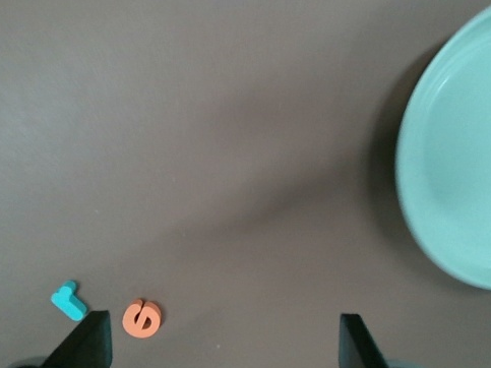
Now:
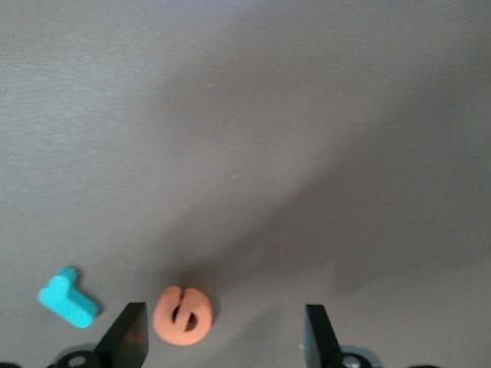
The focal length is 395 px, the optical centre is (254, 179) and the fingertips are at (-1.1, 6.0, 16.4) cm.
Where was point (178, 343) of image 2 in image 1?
[138, 336]
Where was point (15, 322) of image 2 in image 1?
[32, 313]
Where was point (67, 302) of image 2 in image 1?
[69, 303]
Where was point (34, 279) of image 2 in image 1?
[48, 285]
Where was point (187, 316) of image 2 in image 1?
[144, 318]
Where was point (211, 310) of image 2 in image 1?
[160, 316]
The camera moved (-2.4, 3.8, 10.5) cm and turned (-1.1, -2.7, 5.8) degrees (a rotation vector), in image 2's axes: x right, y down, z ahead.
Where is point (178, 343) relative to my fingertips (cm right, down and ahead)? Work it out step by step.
Match in image 1: (138, 336)
Lens distortion: small
Corrected for the turn = (138, 336) rotated by (1.1, 2.7, -5.8) degrees = (174, 335)
Shift in y = 335 - 343 = -8 px, too small to triangulate
Estimated depth: about 17.7 cm
Right of the camera = (x - centre x) * depth / focal length = (178 - 254) * 17.7 / 395 = -3.4 cm
Down from the camera = (y - centre y) * depth / focal length = (343 - 179) * 17.7 / 395 = 7.3 cm
From the fingertips = (right, down, depth) - fingertips = (-3.4, 7.3, 17.7) - (-1.1, 6.0, 16.4) = (-2.3, 1.3, 1.3) cm
Would closing now pinch that exact spot? maybe
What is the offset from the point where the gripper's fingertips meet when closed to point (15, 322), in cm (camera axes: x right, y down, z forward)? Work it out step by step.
Match in image 1: (32, 313)
Lens distortion: small
Corrected for the turn = (32, 313) rotated by (1.1, 2.7, -5.8) degrees = (71, 322)
Shift in x = 71 - 15 = 56 px
Pixels from centre = 71 - 254 = -183 px
Depth = (focal length * move right - pixels from centre * move ahead) / shift = (395 * (-2.4) - (-183) * 10.5) / 56 = (-948 - (-1921.5)) / 56 = 973.5 / 56 = 17.4 cm
Right of the camera: about -10.7 cm
Down from the camera: about 6.4 cm
From the fingertips = (right, down, depth) - fingertips = (-10.7, 6.4, 17.4) - (-1.1, 6.0, 16.4) = (-9.6, 0.4, 1.0) cm
Would closing now pinch that exact spot? no
